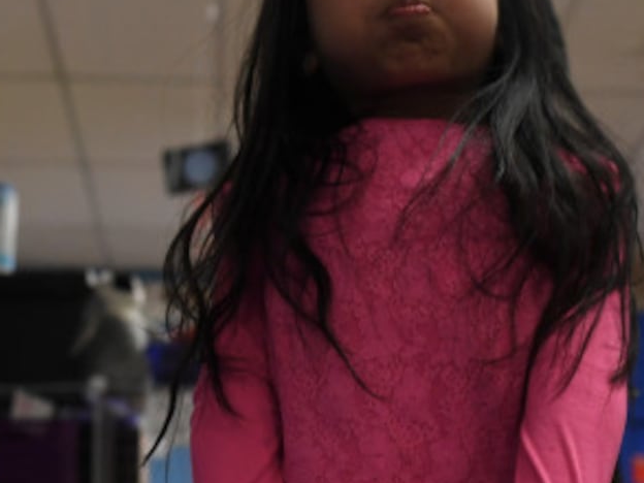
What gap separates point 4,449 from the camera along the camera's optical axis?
12.7 ft

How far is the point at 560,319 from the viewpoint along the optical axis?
1.10m

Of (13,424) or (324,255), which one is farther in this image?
(13,424)

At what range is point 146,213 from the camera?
24.8 feet

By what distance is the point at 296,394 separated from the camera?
1.14 m

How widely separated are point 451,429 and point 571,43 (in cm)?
440

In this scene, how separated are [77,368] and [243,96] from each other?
2.70 m

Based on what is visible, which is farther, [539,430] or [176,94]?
[176,94]

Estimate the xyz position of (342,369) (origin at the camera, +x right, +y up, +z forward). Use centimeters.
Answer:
(1, -9, 113)

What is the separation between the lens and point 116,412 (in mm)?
3982

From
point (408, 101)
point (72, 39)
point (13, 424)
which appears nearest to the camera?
point (408, 101)

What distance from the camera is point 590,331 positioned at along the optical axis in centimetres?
109

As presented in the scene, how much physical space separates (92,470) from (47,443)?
0.13m

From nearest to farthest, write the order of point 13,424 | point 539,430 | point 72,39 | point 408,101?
point 539,430 → point 408,101 → point 13,424 → point 72,39

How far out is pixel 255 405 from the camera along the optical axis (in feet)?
3.84

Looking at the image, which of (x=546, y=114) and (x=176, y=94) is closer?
(x=546, y=114)

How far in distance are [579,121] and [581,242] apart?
137mm

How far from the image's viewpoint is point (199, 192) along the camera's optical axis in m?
1.45

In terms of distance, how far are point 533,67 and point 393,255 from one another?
0.64 feet

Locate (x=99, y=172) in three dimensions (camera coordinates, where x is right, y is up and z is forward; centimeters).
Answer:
(-94, 29, 690)

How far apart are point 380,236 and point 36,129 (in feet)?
17.4

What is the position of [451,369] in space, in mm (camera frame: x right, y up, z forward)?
(91, -90, 1120)

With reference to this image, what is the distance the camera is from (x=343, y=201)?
3.91 ft
